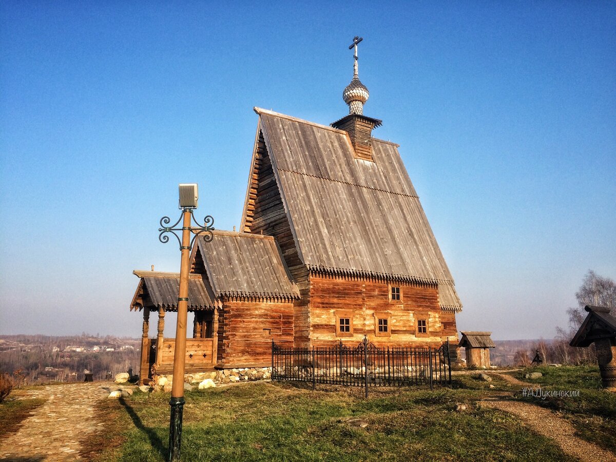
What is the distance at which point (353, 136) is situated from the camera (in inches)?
1223

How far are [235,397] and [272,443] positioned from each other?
654 centimetres

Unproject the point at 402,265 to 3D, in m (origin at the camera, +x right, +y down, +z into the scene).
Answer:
(5.18, 1.87, 26.62)

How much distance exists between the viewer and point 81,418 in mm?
12805

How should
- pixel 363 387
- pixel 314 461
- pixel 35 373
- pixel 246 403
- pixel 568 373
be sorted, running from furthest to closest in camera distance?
pixel 35 373, pixel 568 373, pixel 363 387, pixel 246 403, pixel 314 461

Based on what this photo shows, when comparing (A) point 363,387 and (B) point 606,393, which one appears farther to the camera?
(A) point 363,387

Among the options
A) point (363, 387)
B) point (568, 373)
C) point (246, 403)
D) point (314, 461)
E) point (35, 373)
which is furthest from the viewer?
point (35, 373)

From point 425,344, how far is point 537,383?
738cm

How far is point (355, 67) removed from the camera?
34.3 m

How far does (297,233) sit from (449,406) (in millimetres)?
13138

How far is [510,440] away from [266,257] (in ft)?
53.7

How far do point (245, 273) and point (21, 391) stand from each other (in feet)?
32.3

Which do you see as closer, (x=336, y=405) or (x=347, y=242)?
(x=336, y=405)

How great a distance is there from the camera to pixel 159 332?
1966cm

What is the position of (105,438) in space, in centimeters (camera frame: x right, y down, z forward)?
(-441, 451, 1060)

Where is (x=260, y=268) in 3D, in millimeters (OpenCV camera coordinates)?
(-2312, 1818, 23453)

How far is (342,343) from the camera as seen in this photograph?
77.3 feet

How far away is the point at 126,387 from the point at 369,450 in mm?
13192

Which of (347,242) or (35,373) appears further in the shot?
(35,373)

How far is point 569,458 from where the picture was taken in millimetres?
8469

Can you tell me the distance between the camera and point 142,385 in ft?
64.2

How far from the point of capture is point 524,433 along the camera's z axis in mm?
9578

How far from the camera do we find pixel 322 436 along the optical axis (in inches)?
398
